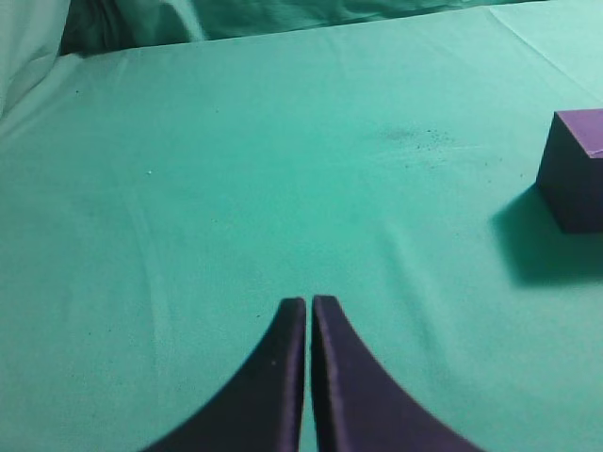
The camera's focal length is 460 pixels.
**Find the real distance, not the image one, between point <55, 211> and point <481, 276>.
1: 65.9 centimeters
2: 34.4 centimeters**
2: 34.4 centimeters

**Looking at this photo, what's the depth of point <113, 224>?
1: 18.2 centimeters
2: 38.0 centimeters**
2: 38.0 centimeters

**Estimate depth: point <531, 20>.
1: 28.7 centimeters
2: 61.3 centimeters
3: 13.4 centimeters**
2: 61.3 centimeters

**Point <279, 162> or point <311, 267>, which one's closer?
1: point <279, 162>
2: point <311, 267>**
2: point <311, 267>

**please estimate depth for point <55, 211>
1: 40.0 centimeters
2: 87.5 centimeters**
1: 40.0 centimeters

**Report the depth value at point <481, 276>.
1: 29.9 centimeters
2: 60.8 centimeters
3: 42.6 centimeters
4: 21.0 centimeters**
1: 29.9 centimeters

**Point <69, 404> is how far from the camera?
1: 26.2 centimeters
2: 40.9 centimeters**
1: 26.2 centimeters

